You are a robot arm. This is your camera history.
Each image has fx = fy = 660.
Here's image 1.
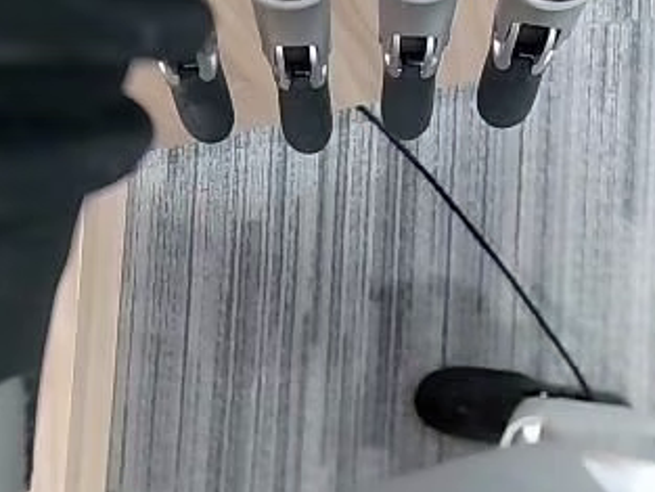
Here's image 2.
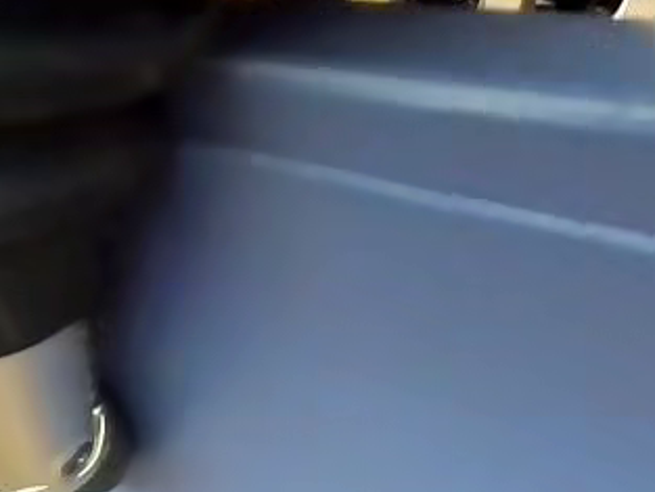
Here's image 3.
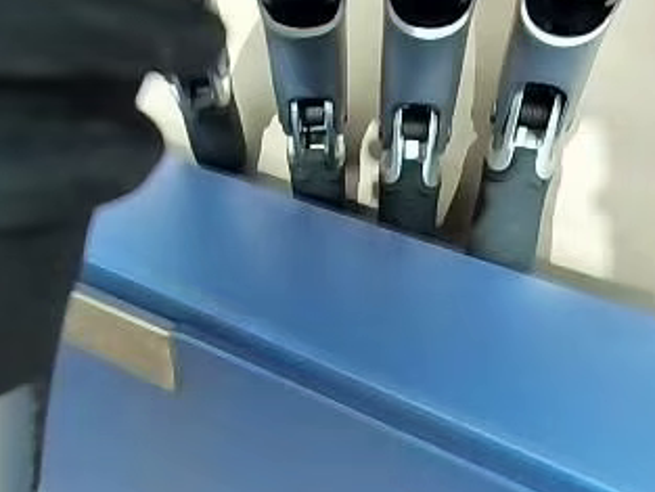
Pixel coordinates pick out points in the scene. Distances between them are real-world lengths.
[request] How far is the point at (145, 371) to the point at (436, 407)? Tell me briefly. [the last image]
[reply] ~5.4 cm
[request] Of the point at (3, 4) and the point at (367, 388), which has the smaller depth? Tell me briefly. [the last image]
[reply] The point at (3, 4) is closest.
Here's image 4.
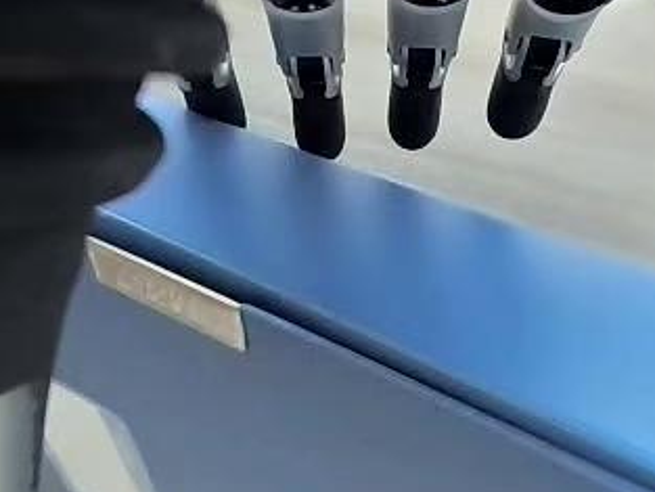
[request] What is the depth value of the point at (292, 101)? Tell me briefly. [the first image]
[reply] The camera is 18.1 cm from the point at (292, 101).
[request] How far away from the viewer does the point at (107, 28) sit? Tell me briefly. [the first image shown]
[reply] I'd estimate 6.0 cm.
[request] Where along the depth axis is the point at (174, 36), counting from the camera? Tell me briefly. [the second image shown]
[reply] About 6.3 cm from the camera.
